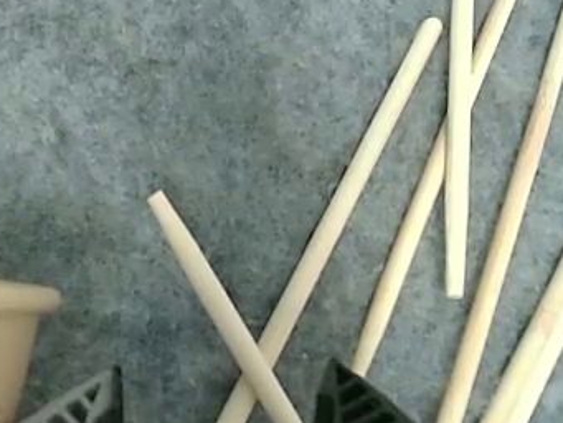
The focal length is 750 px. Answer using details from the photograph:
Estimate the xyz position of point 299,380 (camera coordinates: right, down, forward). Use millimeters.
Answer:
(4, 38, 167)

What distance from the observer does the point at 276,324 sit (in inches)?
6.46

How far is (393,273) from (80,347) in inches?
2.93

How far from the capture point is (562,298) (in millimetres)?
192

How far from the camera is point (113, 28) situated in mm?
169

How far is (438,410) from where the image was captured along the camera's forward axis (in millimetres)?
178

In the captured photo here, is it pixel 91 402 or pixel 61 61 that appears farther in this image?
pixel 61 61

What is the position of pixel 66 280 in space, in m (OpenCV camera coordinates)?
(-0.046, 0.015, 0.156)

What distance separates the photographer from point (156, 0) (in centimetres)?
17.4

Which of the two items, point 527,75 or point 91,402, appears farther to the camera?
point 527,75

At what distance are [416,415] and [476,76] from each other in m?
0.085

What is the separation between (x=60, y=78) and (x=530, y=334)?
125 millimetres

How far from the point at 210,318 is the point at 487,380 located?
0.068 m

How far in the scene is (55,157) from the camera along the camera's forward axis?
160 mm

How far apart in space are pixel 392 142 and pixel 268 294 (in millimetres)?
49

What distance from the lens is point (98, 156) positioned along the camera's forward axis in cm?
16.3

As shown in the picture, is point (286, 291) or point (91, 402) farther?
point (286, 291)

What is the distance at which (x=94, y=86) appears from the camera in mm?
165

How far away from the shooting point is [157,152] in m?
0.167

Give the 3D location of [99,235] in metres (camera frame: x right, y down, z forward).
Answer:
(-0.039, 0.005, 0.160)

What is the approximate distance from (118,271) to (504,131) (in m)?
0.104
